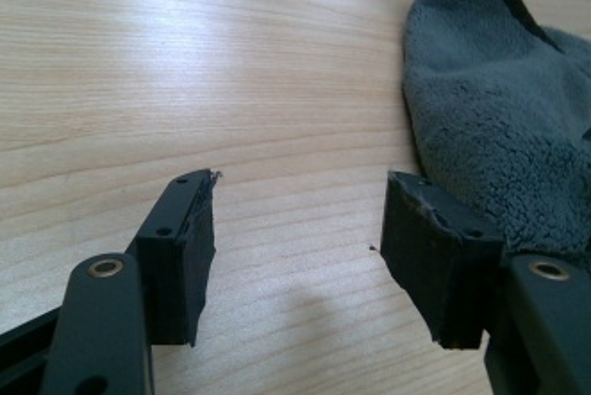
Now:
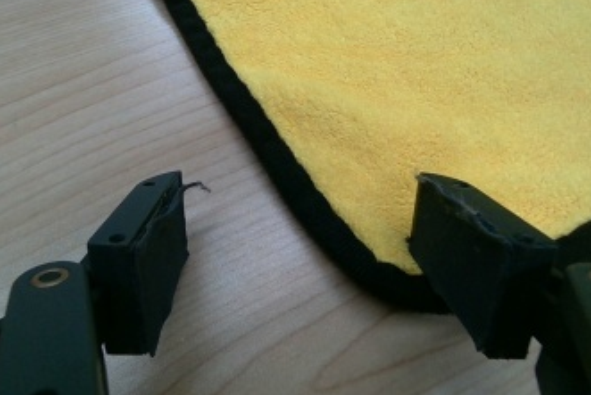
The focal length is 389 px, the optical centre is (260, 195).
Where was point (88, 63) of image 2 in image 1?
[199, 143]
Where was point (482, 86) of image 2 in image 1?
hidden
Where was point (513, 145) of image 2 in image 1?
hidden
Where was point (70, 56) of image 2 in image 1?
[182, 130]
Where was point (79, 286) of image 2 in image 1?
on the gripper
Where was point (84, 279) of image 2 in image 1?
on the gripper
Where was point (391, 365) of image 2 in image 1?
out of view
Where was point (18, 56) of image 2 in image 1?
[131, 116]
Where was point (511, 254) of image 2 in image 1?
on the gripper
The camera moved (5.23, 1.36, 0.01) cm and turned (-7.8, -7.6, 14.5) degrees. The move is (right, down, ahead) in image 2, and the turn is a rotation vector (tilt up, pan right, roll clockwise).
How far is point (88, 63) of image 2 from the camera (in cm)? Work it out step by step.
Same point in image 1: (199, 143)
Lens distortion: small
With the camera's turn undone = (199, 143) rotated by (7.8, 7.6, -14.5) degrees = (232, 100)
Shift in x = 232 - 88 = 144 px
Pixels from centre = 232 - 260 = -28 px
Depth = (focal length * move right - pixels from centre * move ahead) / shift = (389 * 5.23 - (-28) * 0.01) / 144 = (2034.47 - (-0.28)) / 144 = 2034.75 / 144 = 14.1 cm
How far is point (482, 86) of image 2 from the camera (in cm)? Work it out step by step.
Same point in image 1: hidden, so can't triangulate
Depth ~ 14.0 cm
